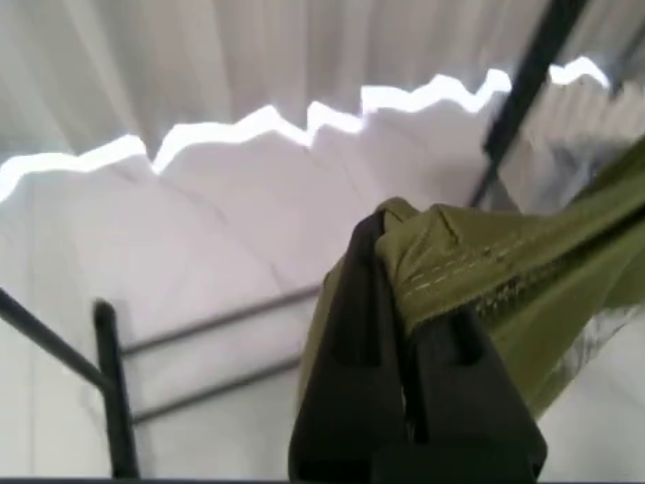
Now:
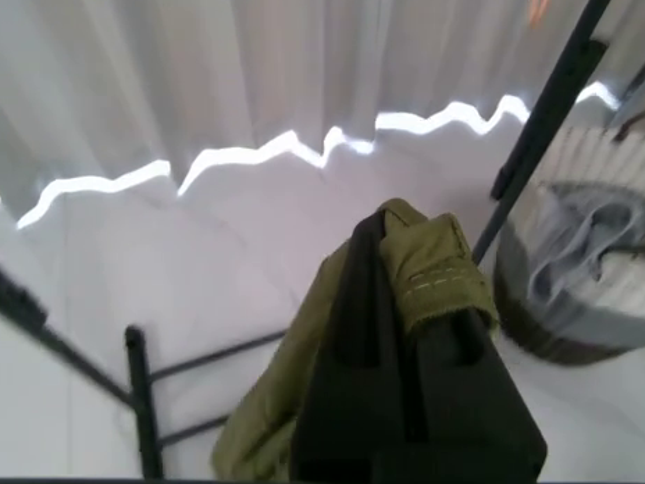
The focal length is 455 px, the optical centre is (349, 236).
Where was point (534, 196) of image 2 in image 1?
[527, 154]
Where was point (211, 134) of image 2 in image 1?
[188, 110]
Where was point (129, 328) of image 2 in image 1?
[98, 305]
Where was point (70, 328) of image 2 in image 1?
[34, 305]
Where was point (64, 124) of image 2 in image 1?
[28, 91]
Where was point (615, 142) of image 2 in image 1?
[610, 96]
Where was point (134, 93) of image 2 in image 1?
[103, 57]
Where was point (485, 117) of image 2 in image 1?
[472, 90]
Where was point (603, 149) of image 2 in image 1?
[598, 103]
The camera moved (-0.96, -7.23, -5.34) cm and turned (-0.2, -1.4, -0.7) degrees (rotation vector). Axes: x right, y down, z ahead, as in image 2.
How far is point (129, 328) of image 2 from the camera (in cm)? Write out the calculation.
Same point in image 1: (98, 305)
Lens distortion: small
Without the rotation = (98, 305) rotated by (0.2, 1.4, 0.7) degrees = (112, 300)
Parallax in y = 300 − 328 = -28 px
Pixels from centre = 300 − 236 = 64 px
Depth = (focal length × move down − pixels from centre × move ahead) ÷ parallax = (455 × (-7.23) − 64 × (-5.34)) ÷ (-28) = (-3289.65 − (-341.76)) ÷ (-28) = -2947.89 ÷ (-28) = 105.3 cm
